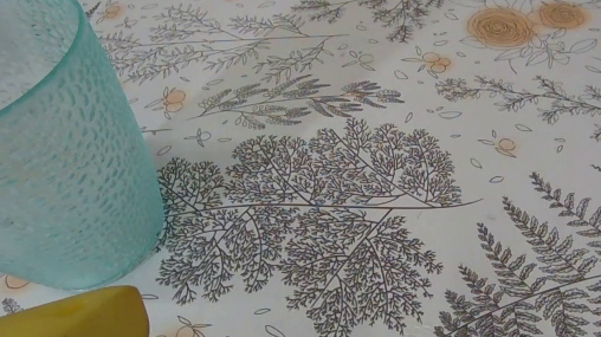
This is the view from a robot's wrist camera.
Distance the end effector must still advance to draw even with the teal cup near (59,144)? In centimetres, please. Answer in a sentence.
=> The teal cup near (59,144) is 4.2cm ahead.
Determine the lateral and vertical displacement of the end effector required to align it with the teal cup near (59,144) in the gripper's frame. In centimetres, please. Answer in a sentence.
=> Adjust 8.5cm to the left and 1.6cm up.
